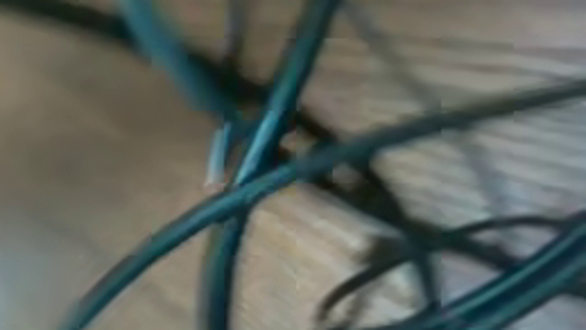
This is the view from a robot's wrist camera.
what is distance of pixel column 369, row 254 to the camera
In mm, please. 323 mm.
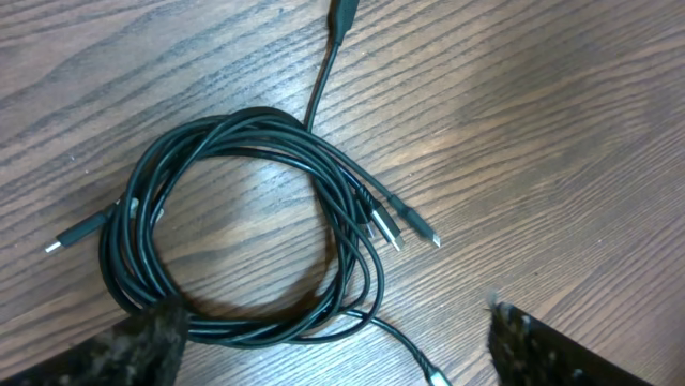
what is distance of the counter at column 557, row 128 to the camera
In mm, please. 267 mm.
